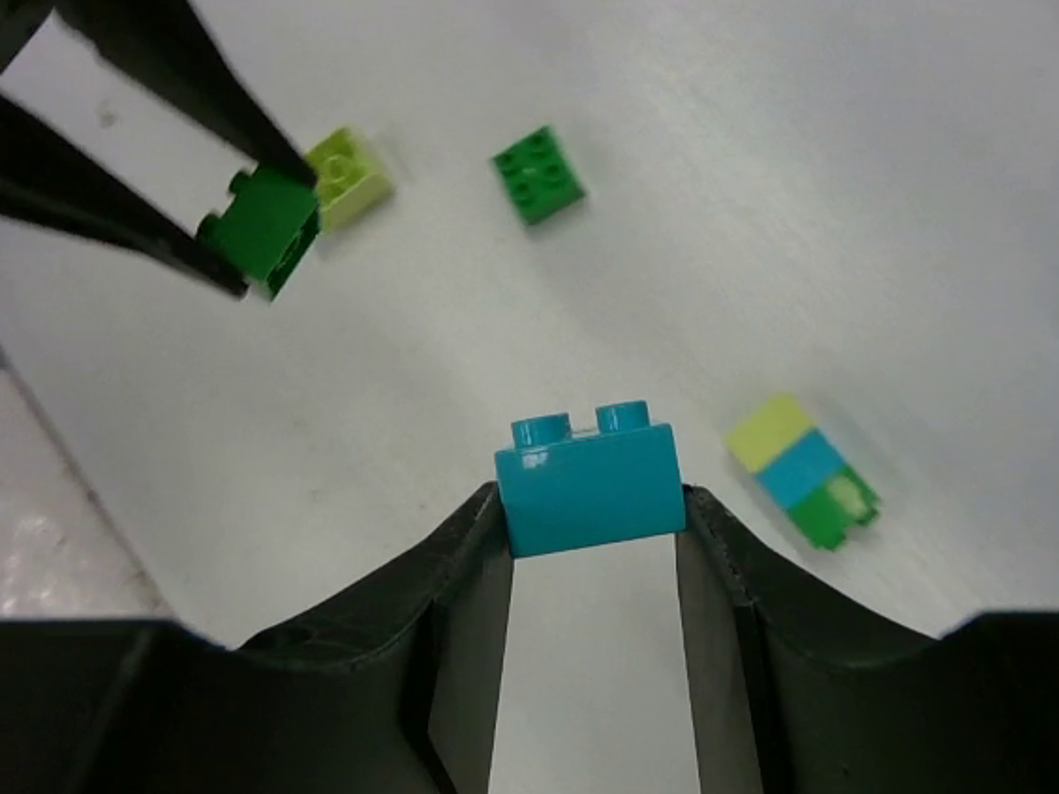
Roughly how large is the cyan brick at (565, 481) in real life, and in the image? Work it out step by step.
Actual span ≈ 3.2 cm
Edge pixels: (501, 492), (677, 463)
Apparent span = sqrt((677 - 501)^2 + (492 - 463)^2) = 178 px
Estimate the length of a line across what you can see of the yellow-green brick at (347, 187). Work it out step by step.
Actual span ≈ 3.8 cm
Edge pixels: (318, 144), (364, 212)
Apparent span = sqrt((364 - 318)^2 + (212 - 144)^2) = 82 px
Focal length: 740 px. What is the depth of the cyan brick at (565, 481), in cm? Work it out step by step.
Depth = focal length * actual span / apparent span = 740 * 3.2 / 178 = 13.3 cm
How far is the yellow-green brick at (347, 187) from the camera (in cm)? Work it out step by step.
Depth = focal length * actual span / apparent span = 740 * 3.8 / 82 = 34.3 cm
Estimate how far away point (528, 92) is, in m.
0.356
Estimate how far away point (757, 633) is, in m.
0.075
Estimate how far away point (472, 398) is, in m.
0.356
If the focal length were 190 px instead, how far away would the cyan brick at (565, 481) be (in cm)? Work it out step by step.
Depth = focal length * actual span / apparent span = 190 * 3.2 / 178 = 3.4 cm
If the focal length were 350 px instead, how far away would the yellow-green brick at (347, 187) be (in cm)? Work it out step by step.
Depth = focal length * actual span / apparent span = 350 * 3.8 / 82 = 16.2 cm
